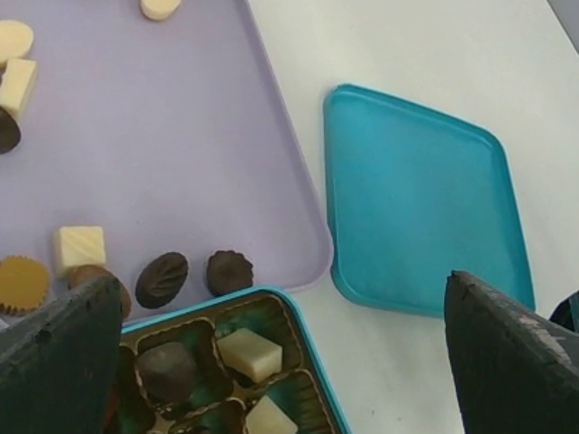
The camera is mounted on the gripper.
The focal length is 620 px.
Depth check: which is nearer the camera, pixel [113, 424] or pixel [89, 413]? -> pixel [89, 413]
is pixel [417, 351] nearer to camera compared to pixel [473, 36] -> yes
Tell me the distance from the camera to pixel [234, 361]. -> 33.2 centimeters
In three-dimensional space, how far apart are pixel [417, 351] and pixel [16, 42]? -> 32.9 centimeters
Could you check if pixel [218, 171] is closer to the camera than 27 centimeters? -> no
What's the camera's distance to pixel [16, 42]? -> 36.7 centimeters
